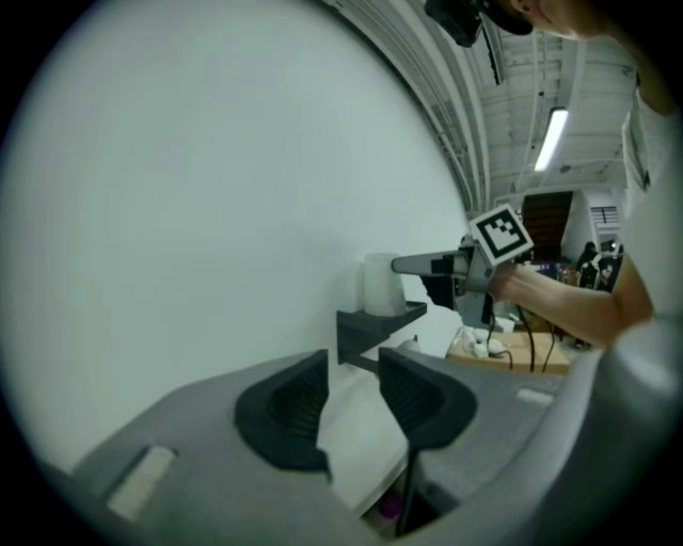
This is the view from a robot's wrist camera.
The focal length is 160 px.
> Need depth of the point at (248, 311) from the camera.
0.145 metres
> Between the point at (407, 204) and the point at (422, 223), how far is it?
0.116 metres
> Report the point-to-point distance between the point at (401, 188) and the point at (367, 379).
0.471 metres
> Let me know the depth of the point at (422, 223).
0.494 metres
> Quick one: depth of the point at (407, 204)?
0.417 metres
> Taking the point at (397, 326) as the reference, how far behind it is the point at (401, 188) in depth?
0.188 metres
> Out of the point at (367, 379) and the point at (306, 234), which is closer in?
The point at (306, 234)
